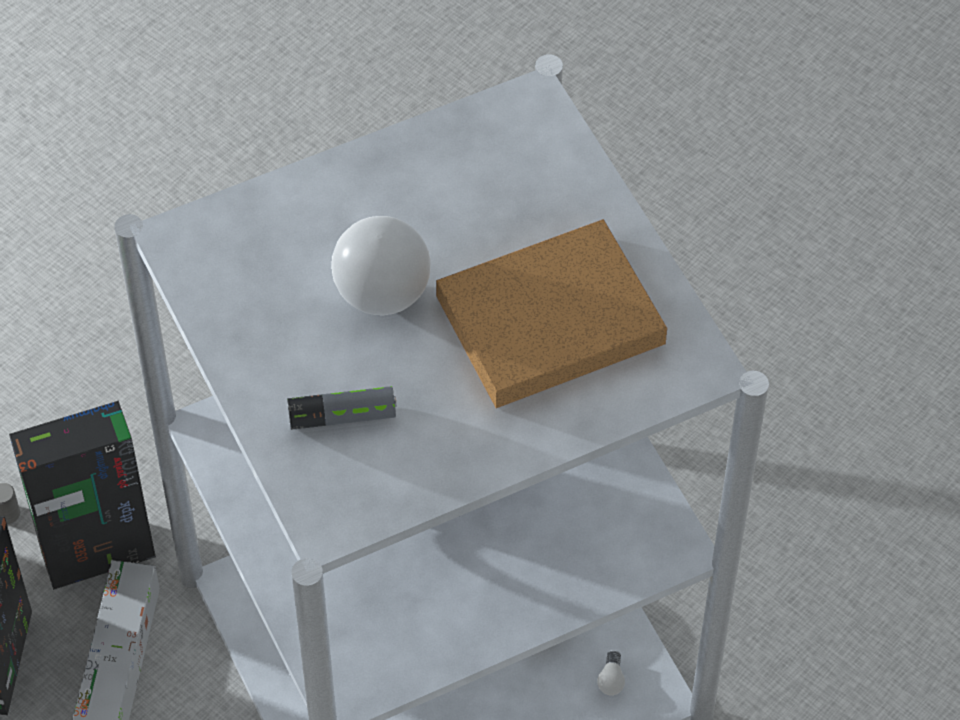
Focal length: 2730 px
**Question:** Which is the far one, the bulb at pixel column 611, row 675 or the battery at pixel column 341, row 407?
**Answer:** The bulb, by depth.

**Question:** Which is the far one, the surface at column 813, row 553 or the box at pixel column 550, row 313?
**Answer:** The surface at column 813, row 553, by depth.

**Question:** Which is the far one, the surface at column 294, row 709 or the surface at column 350, row 333?
**Answer:** The surface at column 294, row 709, by depth.

**Question:** Which is the far one, the surface at column 590, row 605 or the surface at column 725, row 293?
**Answer:** The surface at column 725, row 293, by depth.

**Question:** Using depth, how far is the battery at pixel column 341, row 407 from the bulb at pixel column 611, row 675?
**Answer:** Around 1.8 feet, point to point.

